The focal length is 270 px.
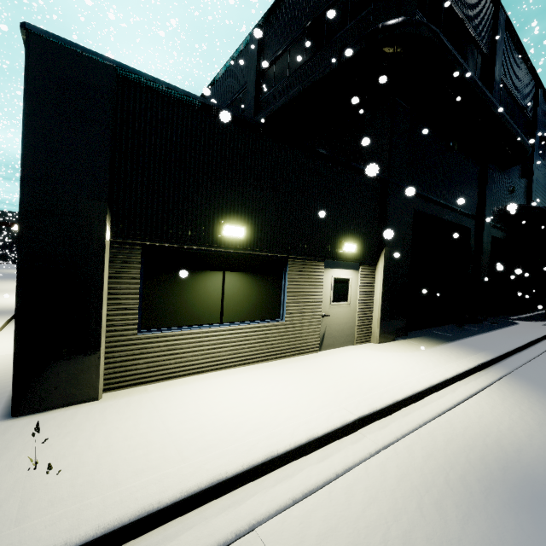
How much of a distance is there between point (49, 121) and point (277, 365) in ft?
18.1

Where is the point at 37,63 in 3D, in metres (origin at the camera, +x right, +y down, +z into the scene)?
(-2.97, -2.65, 3.45)

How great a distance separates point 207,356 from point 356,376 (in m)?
2.99

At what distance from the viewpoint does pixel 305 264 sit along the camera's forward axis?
660 cm

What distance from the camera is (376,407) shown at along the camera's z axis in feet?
13.9

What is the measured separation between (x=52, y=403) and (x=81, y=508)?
2.05 metres

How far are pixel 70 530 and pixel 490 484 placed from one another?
14.0ft

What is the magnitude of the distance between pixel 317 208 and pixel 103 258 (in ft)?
15.5

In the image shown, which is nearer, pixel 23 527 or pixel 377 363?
pixel 23 527

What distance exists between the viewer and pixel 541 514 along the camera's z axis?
2.80 metres

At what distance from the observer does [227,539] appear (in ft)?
7.53

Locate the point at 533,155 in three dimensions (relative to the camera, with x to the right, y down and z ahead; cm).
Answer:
(1665, -749, 1744)

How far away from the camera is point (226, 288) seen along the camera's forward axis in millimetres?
5527

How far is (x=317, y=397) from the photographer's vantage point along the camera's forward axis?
14.9 ft

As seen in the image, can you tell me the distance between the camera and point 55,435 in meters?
3.19

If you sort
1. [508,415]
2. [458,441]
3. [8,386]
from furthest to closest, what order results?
[508,415] → [8,386] → [458,441]

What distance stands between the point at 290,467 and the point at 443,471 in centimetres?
190

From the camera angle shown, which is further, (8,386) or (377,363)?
(377,363)

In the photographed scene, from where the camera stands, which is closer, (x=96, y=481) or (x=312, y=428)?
(x=96, y=481)

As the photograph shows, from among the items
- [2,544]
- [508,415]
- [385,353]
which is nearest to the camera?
[2,544]

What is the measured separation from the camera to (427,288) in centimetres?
1095

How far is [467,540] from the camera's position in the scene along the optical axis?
248 centimetres

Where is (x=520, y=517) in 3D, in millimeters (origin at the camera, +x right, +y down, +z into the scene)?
(2495, 2460, 2748)
